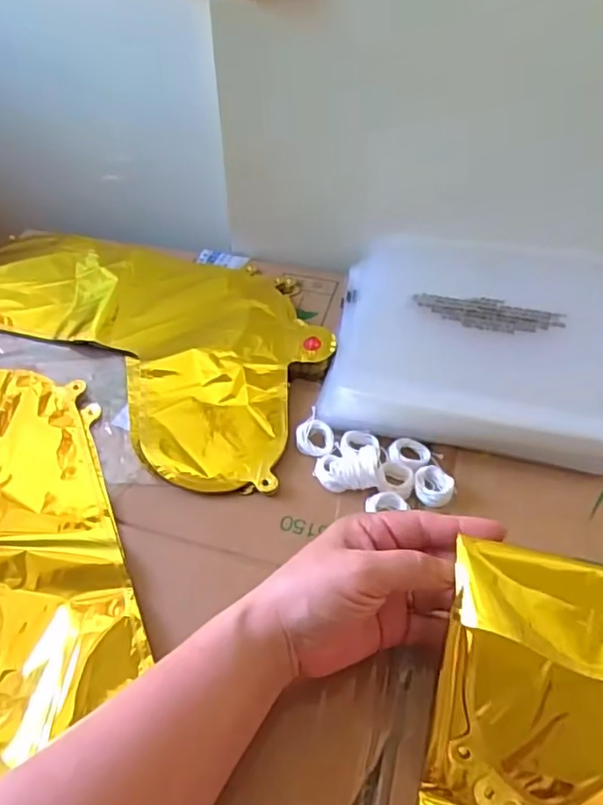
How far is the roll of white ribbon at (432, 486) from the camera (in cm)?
42.4
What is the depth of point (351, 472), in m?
0.419
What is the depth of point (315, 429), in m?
0.449
